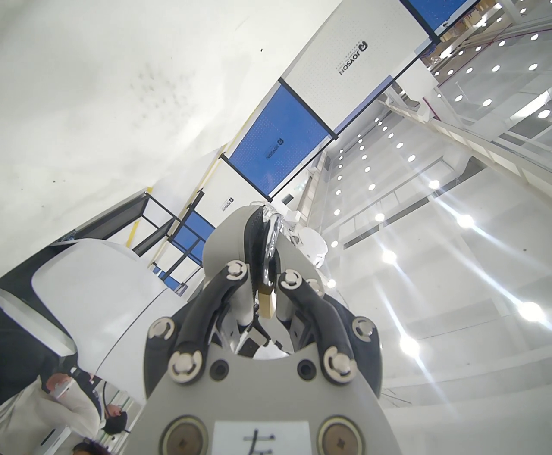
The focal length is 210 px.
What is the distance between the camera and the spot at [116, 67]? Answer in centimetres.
14.4 cm
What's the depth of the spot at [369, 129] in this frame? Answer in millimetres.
10651 mm
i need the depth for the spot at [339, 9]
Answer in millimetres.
2137 mm
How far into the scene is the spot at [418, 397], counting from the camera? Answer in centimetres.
564.7 cm
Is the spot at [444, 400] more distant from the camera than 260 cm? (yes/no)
yes
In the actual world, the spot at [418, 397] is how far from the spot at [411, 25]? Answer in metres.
8.566 m
